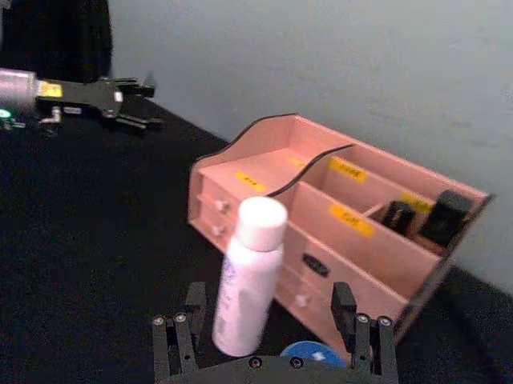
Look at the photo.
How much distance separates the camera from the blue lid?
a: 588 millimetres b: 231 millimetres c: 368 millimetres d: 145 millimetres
b
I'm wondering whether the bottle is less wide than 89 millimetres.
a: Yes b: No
a
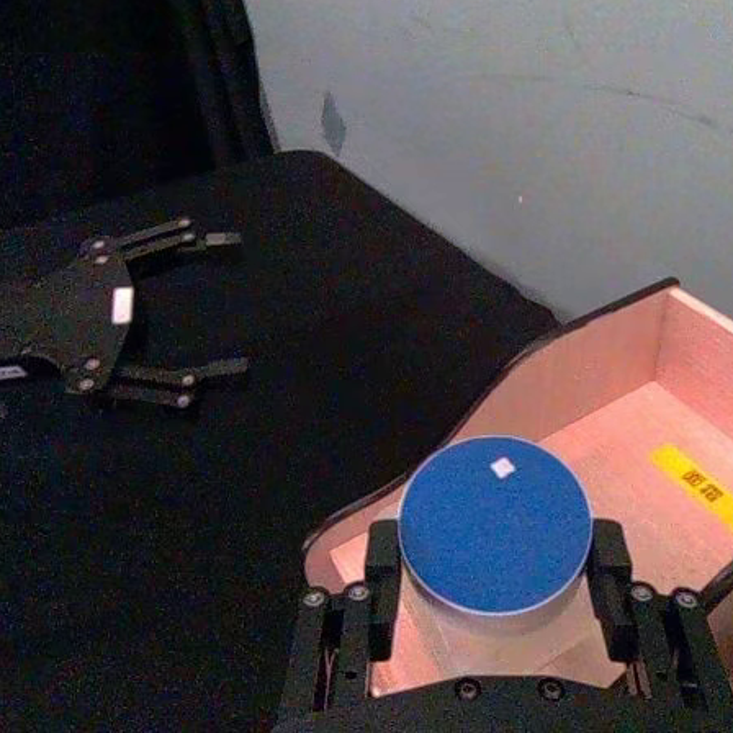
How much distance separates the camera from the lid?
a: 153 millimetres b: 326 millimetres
a
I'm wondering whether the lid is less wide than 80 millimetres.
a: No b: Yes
b
